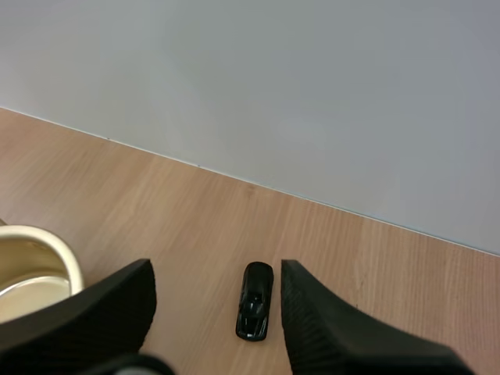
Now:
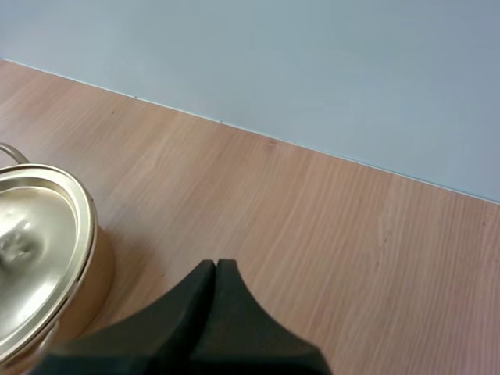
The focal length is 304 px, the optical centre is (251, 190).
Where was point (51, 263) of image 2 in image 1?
hidden
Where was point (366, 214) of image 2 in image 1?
[343, 257]
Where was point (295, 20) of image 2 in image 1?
[279, 89]
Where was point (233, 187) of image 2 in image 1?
[216, 234]
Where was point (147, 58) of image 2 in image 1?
[125, 106]
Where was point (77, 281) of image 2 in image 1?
hidden
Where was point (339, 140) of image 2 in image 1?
[315, 187]
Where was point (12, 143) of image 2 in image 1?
out of view
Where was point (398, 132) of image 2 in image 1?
[370, 184]
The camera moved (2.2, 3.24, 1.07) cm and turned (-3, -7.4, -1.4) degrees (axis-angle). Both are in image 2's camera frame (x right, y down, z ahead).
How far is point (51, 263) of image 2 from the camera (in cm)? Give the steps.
Same point in image 1: hidden, so can't triangulate
Depth by eye ~ 22.0 cm
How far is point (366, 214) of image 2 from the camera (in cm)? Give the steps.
Same point in image 1: (343, 257)
Lens distortion: small
Without the rotation = (343, 257) rotated by (3, 7.4, 1.4) degrees = (385, 246)
Shift in y = 246 - 214 = 32 px
Pixels from centre = 246 - 190 = 56 px
Depth = (focal length * move down - pixels from centre * move ahead) / shift = (304 * 3.24 - 56 * 1.07) / 32 = (984.96 - 59.92) / 32 = 925.04 / 32 = 28.9 cm
